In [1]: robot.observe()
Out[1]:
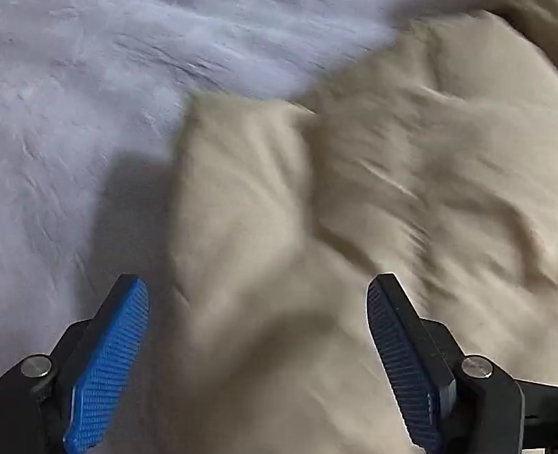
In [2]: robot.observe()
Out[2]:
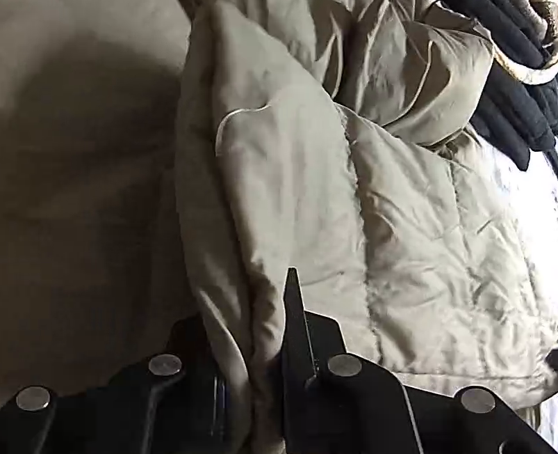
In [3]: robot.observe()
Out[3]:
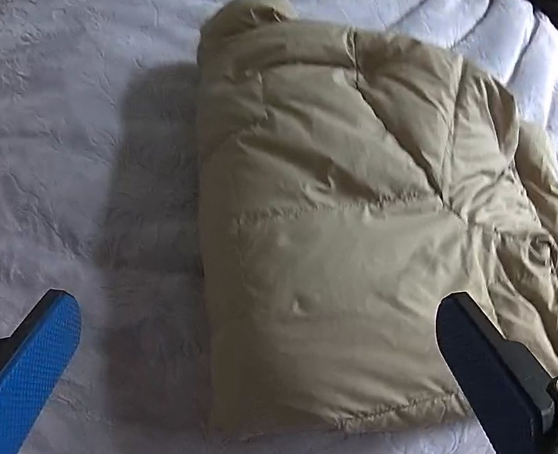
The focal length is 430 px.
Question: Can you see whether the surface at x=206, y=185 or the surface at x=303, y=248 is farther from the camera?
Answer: The surface at x=206, y=185.

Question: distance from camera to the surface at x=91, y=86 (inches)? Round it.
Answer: 17 inches.

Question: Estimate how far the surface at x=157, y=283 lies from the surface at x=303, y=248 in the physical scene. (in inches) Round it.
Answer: 6 inches.

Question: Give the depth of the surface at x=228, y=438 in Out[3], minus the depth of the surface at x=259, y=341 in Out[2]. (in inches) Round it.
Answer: 9 inches.

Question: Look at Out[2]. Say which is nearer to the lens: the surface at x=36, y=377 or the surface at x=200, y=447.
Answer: The surface at x=200, y=447.

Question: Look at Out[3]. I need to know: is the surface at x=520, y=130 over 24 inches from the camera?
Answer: No.

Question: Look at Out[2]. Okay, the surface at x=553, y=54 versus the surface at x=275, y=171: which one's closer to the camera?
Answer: The surface at x=275, y=171.

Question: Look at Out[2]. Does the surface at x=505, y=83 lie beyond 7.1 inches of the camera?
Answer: Yes.

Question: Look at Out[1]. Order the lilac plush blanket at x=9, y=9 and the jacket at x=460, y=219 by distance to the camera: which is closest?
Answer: The jacket.

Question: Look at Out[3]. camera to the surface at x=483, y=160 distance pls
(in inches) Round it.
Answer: 12 inches.

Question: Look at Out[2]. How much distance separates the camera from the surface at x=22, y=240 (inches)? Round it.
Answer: 4 inches.

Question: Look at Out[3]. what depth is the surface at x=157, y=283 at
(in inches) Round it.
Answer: 14 inches.

